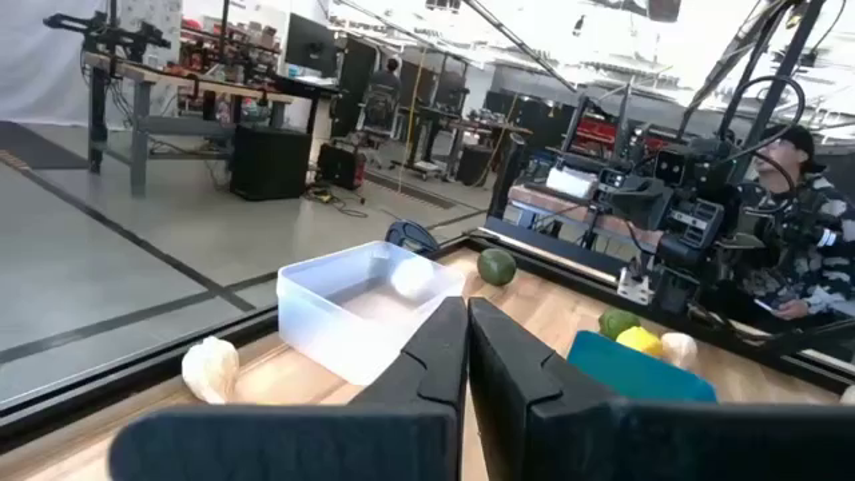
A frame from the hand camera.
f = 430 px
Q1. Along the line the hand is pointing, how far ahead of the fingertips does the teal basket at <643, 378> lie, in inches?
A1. About 10.1 in

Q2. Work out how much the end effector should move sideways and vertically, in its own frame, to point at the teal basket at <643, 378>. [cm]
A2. Right by 19.8 cm and down by 21.2 cm

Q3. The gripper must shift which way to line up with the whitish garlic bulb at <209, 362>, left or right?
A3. Left

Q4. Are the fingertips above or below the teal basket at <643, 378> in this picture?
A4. Above

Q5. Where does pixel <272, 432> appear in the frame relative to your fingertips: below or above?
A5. Below

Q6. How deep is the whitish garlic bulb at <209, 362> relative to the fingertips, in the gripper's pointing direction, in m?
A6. About 0.169 m

